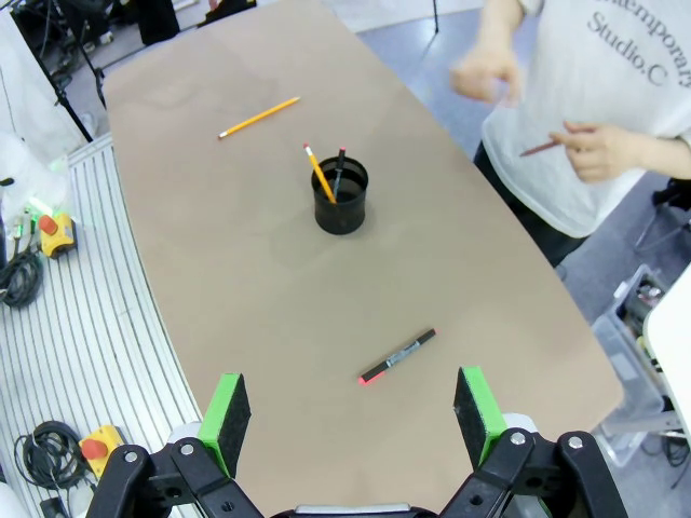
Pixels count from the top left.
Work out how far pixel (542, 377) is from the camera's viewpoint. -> 21.2 in
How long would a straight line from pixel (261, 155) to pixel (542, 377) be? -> 23.9 in
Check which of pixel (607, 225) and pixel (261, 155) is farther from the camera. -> pixel (607, 225)
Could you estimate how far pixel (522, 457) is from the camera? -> 3.3 in
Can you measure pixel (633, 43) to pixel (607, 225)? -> 64.1 in
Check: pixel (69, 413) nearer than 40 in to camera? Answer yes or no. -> yes
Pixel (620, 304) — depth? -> 53.9 in
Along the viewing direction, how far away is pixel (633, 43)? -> 14.8 in
